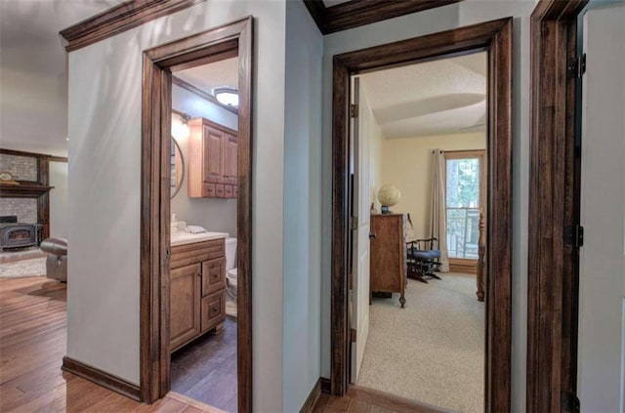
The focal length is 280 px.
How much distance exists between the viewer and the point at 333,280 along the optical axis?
67.6 inches

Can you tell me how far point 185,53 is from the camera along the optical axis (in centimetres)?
152

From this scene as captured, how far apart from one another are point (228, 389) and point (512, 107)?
2229mm

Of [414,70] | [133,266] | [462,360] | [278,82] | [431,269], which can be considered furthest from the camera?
[431,269]

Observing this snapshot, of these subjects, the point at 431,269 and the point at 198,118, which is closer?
the point at 198,118

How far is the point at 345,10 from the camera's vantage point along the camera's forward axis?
1608 millimetres

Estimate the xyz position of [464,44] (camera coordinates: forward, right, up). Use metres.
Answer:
(1.43, 0.77, 0.82)

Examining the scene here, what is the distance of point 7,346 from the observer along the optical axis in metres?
2.30

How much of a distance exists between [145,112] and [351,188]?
1.28 m

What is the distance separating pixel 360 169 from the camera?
74.3 inches

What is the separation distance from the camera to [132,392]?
5.48ft

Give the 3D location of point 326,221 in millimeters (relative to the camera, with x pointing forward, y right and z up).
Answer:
(1722, 86, -89)

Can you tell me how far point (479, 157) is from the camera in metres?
4.98

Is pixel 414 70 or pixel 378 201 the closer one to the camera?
pixel 414 70

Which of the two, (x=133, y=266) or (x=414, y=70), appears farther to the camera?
(x=414, y=70)

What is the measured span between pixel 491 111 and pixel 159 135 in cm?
178

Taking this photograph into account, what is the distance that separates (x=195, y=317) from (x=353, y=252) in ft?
4.52

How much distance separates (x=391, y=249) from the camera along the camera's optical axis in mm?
3258

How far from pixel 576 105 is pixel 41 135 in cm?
770

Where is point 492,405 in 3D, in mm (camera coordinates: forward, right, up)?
(1377, 879, -971)

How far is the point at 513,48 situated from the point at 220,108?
2888mm

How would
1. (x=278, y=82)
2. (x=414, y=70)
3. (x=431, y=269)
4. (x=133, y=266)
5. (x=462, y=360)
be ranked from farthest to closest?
(x=431, y=269) → (x=414, y=70) → (x=462, y=360) → (x=133, y=266) → (x=278, y=82)

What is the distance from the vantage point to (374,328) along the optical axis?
2674mm
